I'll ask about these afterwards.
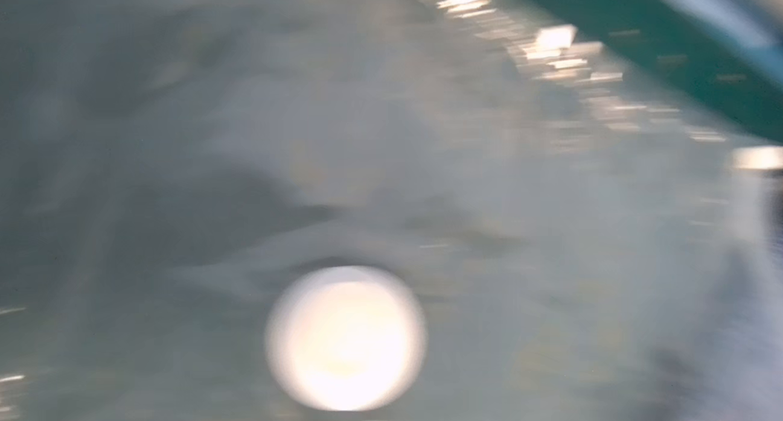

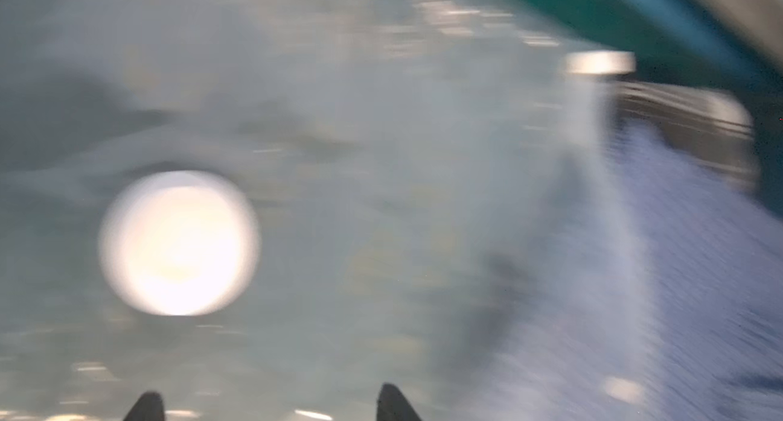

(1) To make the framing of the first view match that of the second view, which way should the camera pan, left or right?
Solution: right
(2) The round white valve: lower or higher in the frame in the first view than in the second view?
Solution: lower
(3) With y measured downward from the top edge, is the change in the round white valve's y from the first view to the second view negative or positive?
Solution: negative
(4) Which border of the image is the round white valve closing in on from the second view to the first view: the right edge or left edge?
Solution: right edge
